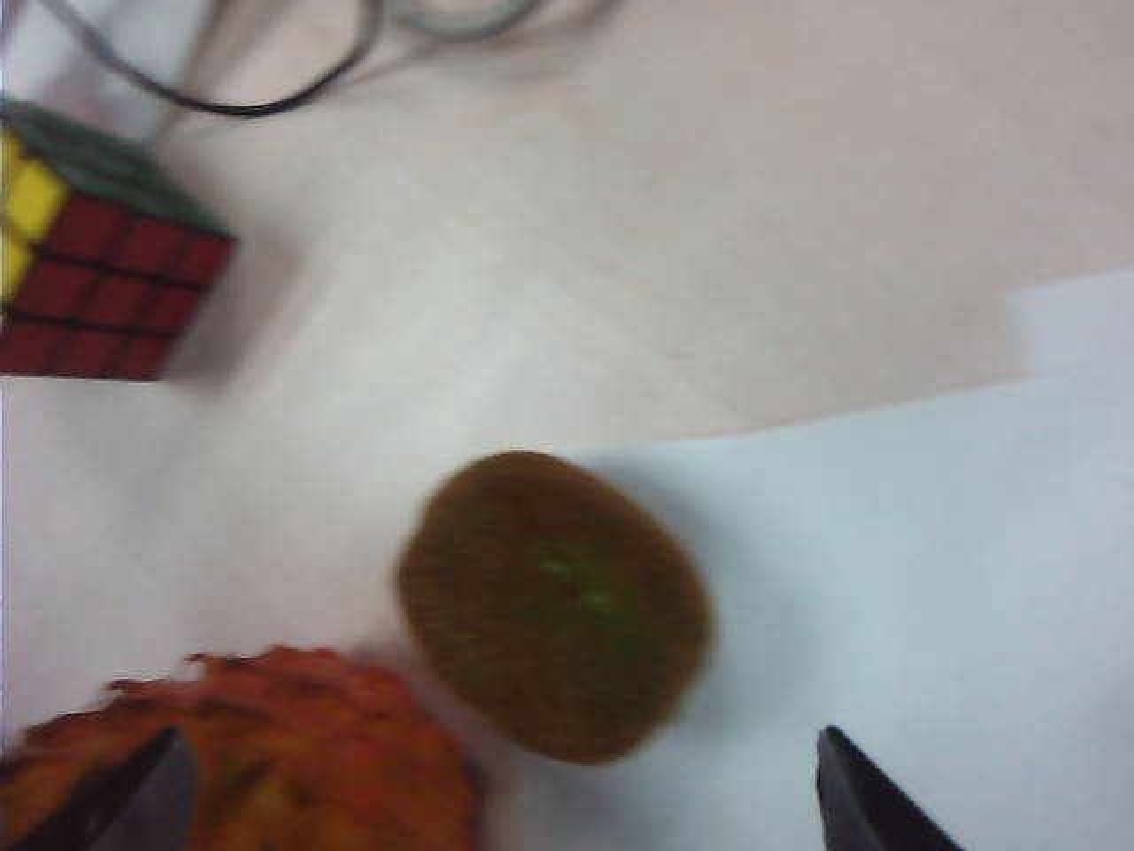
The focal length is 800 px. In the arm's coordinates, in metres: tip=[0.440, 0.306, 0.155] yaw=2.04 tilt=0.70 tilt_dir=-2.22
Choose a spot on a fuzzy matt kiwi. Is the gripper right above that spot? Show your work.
Fuzzy matt kiwi: at (557, 603)
Where the gripper would land: (653, 637)
Offset right in the picture ≈ -0.020 m
Offset up in the picture ≈ 0.005 m
Picture right, in the arm's axes = (cos(yaw), sin(yaw)) = (cos(2.04), sin(2.04)) = (-0.452, 0.892)
Picture up, in the arm's axes = (-sin(yaw), cos(yaw)) = (-0.892, -0.452)
Move = offset right × picture right + offset up × picture up = -0.020 × (-0.452, 0.892) + 0.005 × (-0.892, -0.452) = (0.005, -0.020) m
Goal = tip + move = (0.440, 0.306) + (0.005, -0.020) = (0.445, 0.286) m
Distance to move = √(0.005² + (-0.020)²) = 0.021 m
Lined up (within 0.02 m)? 0.021 ≥ 0.02, so no
